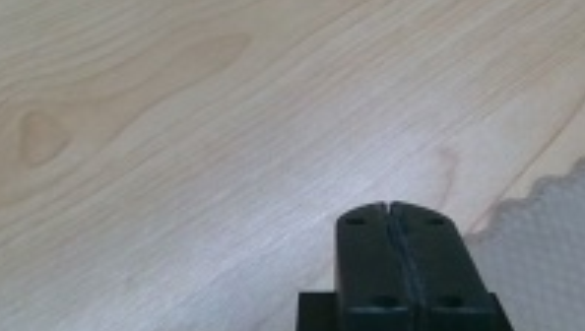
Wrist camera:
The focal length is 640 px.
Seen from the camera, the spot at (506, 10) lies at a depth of 19 cm.
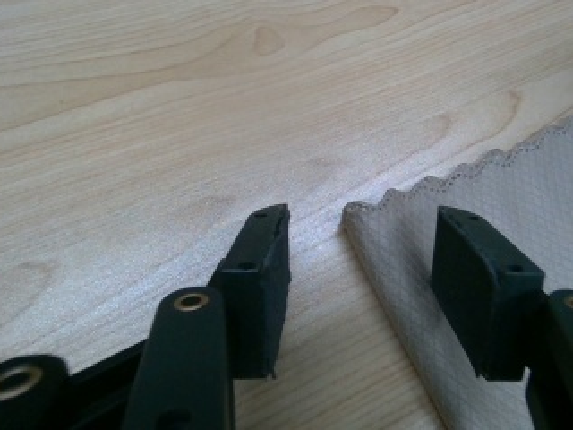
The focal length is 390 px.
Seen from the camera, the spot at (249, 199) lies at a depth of 12 cm.
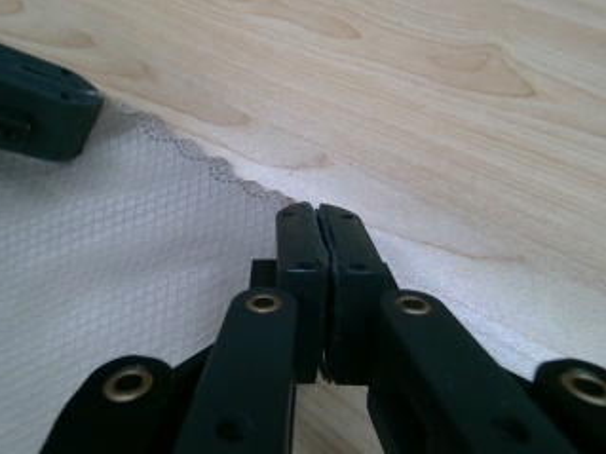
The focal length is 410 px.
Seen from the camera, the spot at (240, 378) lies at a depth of 5 cm.
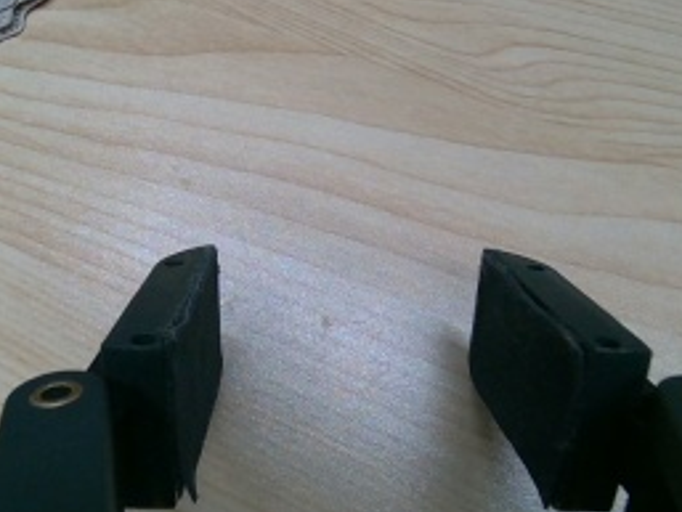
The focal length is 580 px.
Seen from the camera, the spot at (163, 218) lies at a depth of 12 cm.
